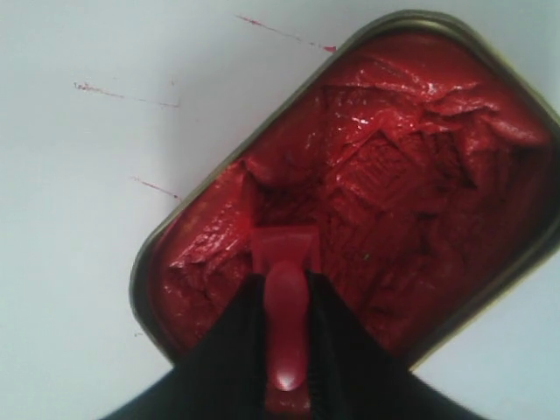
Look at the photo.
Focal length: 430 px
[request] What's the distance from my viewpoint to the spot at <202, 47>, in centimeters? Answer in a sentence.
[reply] Along the camera's viewing axis, the spot at <202, 47> is 15.6 cm out.
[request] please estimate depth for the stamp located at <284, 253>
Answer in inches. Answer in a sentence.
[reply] The distance between the lens and the stamp located at <284, 253> is 4.9 in.
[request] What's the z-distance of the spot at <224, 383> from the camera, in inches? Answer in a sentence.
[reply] In camera coordinates, the spot at <224, 383> has a depth of 2.7 in.
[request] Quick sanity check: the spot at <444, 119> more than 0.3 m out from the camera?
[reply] nope
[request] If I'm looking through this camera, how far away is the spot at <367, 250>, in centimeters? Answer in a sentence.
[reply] Seen from the camera, the spot at <367, 250> lies at a depth of 14.6 cm.
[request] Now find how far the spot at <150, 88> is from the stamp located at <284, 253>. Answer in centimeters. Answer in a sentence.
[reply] The estimated distance from the spot at <150, 88> to the stamp located at <284, 253> is 8.4 cm.
